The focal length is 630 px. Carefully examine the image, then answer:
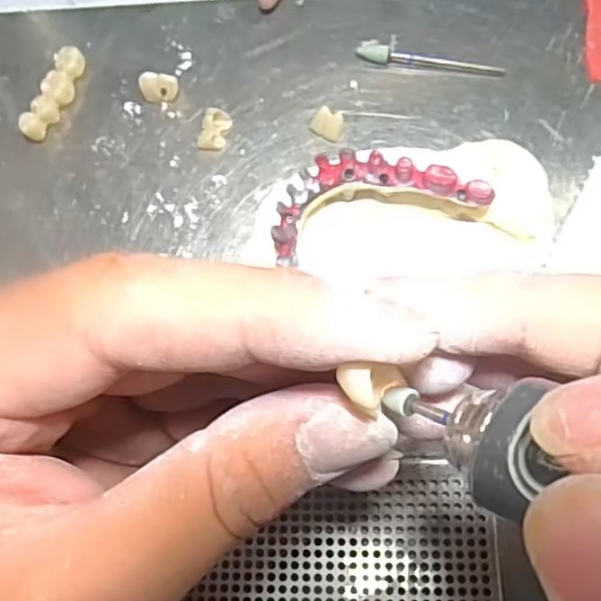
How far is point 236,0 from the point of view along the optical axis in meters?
0.225

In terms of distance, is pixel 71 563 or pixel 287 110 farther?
pixel 287 110

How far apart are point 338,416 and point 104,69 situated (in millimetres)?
171

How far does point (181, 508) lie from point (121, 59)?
0.173m

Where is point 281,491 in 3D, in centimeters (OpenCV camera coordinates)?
(-0.3, 3.4, 10.5)

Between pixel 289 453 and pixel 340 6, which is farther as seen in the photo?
pixel 340 6

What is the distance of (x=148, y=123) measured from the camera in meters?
0.220

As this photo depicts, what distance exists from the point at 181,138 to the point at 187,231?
0.031m

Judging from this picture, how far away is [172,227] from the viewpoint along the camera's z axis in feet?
0.697

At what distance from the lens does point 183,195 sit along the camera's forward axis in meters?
0.214

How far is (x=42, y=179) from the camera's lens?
8.64 inches

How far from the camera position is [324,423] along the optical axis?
10.3cm

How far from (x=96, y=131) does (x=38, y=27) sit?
42 mm

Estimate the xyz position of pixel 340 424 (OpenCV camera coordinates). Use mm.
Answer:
(7, 21, 103)

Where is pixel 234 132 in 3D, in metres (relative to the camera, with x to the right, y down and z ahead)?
(-0.022, -0.053, 0.215)

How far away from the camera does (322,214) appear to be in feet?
0.547

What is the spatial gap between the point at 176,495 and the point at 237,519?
1.1 centimetres

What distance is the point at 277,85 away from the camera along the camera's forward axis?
218 mm

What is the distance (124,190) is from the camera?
21.6 centimetres
